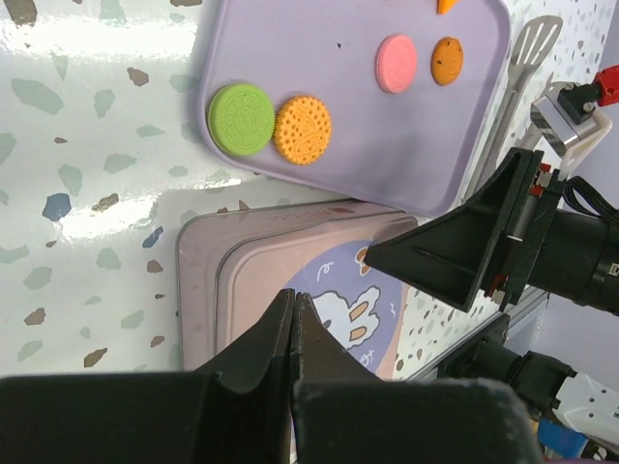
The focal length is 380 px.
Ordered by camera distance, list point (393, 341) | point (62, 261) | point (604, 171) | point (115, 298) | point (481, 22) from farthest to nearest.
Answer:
point (604, 171)
point (481, 22)
point (393, 341)
point (115, 298)
point (62, 261)

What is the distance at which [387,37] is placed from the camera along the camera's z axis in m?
0.296

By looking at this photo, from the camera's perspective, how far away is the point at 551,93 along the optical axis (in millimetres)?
249

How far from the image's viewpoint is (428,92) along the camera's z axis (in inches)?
13.78

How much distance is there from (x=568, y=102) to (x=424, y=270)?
0.470 feet

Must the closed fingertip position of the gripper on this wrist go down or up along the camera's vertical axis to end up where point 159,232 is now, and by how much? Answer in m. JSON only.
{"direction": "up", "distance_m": 0.026}

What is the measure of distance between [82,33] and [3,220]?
3.90 inches

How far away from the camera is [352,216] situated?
0.269 m

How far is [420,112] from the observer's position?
13.82 inches

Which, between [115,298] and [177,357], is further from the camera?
[177,357]

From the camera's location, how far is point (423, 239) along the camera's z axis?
251mm

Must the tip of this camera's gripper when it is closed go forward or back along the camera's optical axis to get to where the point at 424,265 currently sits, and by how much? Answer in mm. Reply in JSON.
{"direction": "forward", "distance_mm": 101}

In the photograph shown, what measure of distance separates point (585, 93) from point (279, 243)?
0.217m

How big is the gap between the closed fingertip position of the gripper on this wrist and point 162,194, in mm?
126

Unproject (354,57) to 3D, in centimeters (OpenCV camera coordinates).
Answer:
(2.9, -13.4, 28.3)

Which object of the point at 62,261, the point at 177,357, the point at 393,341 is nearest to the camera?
the point at 62,261

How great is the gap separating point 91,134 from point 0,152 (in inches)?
1.54

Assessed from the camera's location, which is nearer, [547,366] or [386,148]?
[386,148]

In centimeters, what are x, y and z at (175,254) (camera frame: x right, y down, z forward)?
(-9.1, 1.3, 24.5)

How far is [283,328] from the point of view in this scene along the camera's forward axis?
4.02 inches

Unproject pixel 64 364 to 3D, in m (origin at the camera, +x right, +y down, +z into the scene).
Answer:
(-0.150, 0.077, 0.222)

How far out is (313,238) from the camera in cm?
22.8

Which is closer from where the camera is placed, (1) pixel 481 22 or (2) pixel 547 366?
(1) pixel 481 22

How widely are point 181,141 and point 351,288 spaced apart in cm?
14.7

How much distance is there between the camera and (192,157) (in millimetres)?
232

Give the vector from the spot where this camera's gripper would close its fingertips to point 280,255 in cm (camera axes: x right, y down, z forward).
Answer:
(-1.2, -1.3, 6.5)

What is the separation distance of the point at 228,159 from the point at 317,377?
0.186 meters
